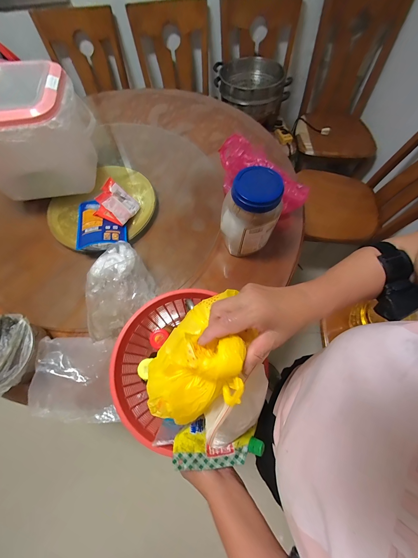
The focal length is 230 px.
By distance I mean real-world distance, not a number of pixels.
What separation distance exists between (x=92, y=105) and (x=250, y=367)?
5.037ft

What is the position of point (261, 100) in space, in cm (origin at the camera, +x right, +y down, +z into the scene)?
(25.1, -86.2, 109.3)

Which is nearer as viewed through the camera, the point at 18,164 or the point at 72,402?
the point at 72,402

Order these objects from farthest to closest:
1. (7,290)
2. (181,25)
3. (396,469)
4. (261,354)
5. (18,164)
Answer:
(181,25), (7,290), (18,164), (261,354), (396,469)

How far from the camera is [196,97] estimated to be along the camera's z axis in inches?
35.92

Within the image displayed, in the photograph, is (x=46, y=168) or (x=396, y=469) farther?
(x=46, y=168)

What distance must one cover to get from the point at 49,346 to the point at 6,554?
4.053 feet

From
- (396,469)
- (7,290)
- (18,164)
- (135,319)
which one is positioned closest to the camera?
(396,469)

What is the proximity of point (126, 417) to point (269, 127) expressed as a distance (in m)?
1.501

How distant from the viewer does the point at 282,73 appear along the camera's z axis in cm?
115.7

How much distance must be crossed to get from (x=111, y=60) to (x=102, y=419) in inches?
62.59

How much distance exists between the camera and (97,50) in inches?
44.31

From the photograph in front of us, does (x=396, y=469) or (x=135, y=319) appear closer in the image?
(x=396, y=469)

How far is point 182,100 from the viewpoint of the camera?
896 mm

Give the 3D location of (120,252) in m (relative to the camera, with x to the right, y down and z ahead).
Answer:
(-0.226, -0.068, 0.575)

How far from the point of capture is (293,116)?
1.384 metres

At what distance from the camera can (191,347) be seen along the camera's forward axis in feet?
0.838

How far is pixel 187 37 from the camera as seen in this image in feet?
3.502

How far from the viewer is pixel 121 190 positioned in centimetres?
65.0

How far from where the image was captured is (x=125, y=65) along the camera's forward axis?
1178mm

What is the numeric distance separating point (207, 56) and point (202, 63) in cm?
3.9

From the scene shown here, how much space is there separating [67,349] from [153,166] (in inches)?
23.46

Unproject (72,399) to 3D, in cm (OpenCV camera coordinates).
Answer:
(-30.1, 26.6, 49.9)
